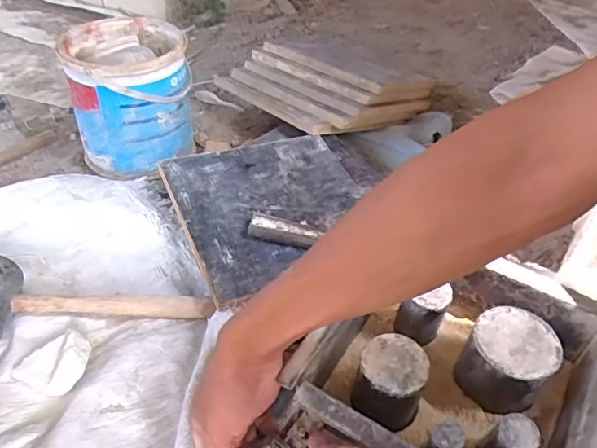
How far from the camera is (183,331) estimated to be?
1.962 ft

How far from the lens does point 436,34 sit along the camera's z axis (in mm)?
1325

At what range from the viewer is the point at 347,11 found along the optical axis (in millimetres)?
1453

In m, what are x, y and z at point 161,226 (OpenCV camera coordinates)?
(-0.179, 0.003, 0.676)

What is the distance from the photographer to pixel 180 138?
2.569 ft

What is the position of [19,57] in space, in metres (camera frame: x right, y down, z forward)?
(-0.559, -0.334, 1.032)

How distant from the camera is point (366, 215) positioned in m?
0.329

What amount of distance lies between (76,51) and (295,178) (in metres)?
0.358

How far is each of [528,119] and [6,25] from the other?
123.5 cm

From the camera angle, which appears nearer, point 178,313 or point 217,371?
point 217,371

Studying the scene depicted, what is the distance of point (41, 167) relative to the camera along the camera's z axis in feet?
2.597

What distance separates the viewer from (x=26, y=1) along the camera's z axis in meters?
1.248

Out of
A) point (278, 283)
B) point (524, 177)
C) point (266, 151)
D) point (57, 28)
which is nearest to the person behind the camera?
point (524, 177)

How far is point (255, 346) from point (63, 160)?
571 millimetres

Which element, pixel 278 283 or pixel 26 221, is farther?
pixel 26 221

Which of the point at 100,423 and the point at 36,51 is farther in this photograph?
the point at 36,51

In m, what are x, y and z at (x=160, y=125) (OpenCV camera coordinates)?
(-0.197, -0.140, 0.737)

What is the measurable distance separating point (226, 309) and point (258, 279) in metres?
0.052

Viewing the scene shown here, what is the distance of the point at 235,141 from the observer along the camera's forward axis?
2.908 ft

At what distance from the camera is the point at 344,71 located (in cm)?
89.1

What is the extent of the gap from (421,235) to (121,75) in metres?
0.492

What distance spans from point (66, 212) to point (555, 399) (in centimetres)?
59.8

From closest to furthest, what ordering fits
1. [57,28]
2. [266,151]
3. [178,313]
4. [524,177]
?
[524,177] → [178,313] → [266,151] → [57,28]
